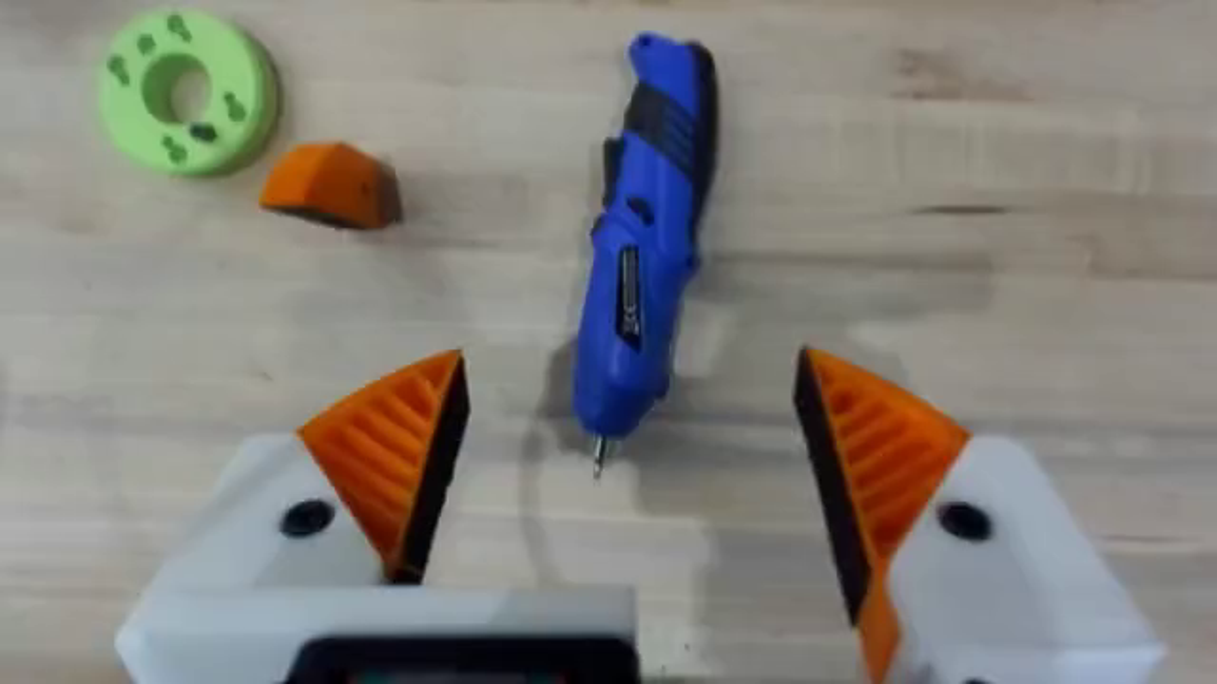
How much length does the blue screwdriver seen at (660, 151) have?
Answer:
19.5 centimeters
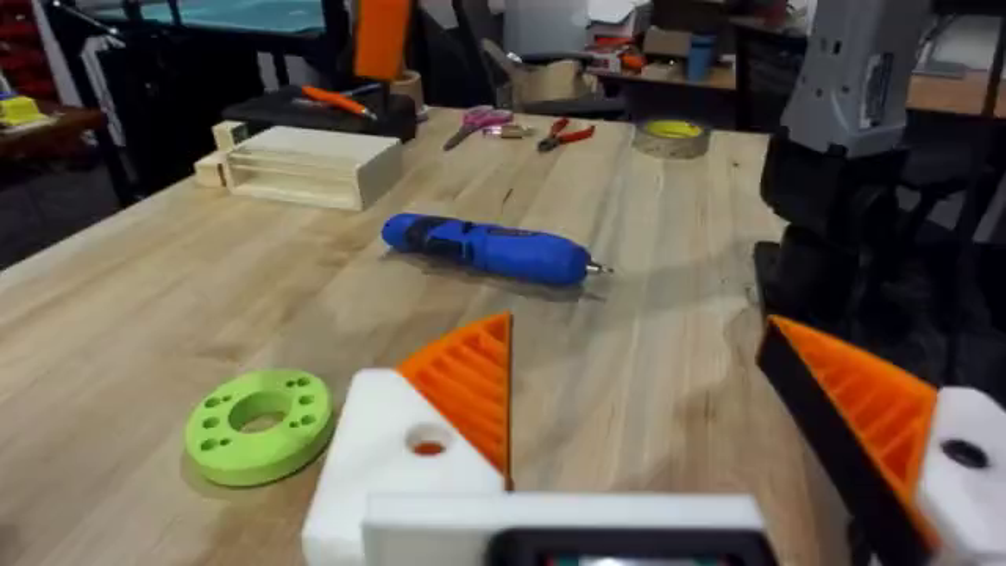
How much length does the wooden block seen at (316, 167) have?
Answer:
20.8 centimeters
